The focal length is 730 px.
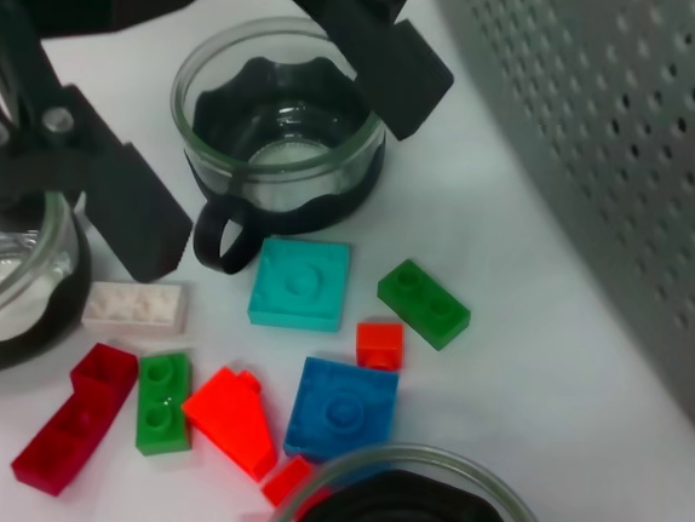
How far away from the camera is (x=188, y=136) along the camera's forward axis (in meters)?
0.249

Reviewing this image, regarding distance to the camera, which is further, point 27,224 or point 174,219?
point 27,224

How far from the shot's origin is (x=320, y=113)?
0.942 feet

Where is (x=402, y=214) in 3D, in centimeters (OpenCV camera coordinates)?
(2.1, -1.8, 28.2)

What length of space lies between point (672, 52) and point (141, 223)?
0.428 feet

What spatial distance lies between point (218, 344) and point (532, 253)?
0.118 m

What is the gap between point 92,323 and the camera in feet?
0.844

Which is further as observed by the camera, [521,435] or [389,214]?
[389,214]

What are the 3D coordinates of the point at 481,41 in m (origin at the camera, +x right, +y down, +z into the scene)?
(0.051, -0.084, 0.281)

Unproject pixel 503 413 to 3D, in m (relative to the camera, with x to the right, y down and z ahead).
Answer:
(0.051, 0.050, 0.239)

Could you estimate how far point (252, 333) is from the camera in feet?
0.845

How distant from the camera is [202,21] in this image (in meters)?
0.344

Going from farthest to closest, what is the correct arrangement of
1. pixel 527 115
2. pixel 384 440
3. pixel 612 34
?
1. pixel 527 115
2. pixel 384 440
3. pixel 612 34

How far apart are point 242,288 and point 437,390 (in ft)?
0.260

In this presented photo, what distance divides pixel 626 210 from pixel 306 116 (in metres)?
0.129

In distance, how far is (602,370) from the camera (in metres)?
0.246

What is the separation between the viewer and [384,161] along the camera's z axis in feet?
0.972

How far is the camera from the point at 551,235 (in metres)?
0.275

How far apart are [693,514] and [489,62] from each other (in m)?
0.169

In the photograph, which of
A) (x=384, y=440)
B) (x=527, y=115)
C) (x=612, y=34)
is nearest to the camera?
(x=612, y=34)

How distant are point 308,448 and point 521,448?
0.223 ft

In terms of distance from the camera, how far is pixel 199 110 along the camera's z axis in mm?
271

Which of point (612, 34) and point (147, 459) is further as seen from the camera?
point (147, 459)
